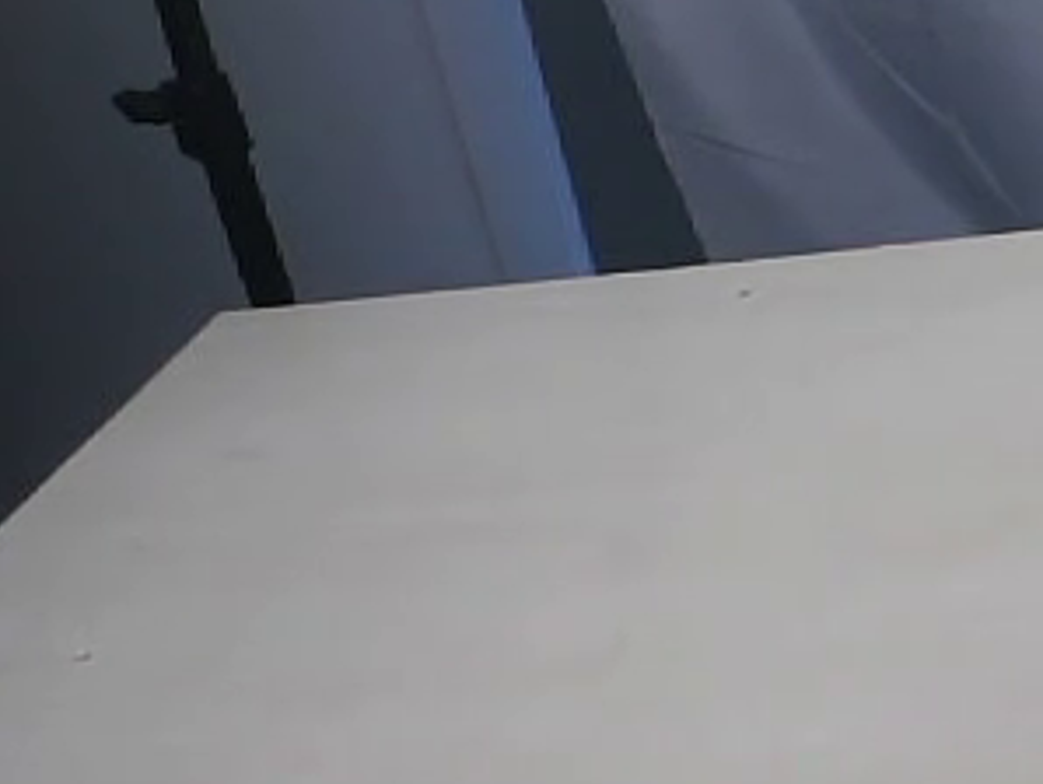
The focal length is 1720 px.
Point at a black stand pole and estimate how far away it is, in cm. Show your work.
Position in the image: (197, 103)
Endpoints: (129, 121), (229, 87)
Size in pixels = sqrt((229 - 129)^2 + (121 - 87)^2) = 106 px
Actual size ≈ 4.7 cm
Distance = focal length * actual size / size in pixels = 1720 * 4.7 / 106 = 76.3 cm
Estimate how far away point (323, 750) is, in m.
0.464
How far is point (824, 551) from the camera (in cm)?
50.2
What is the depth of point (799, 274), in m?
0.679
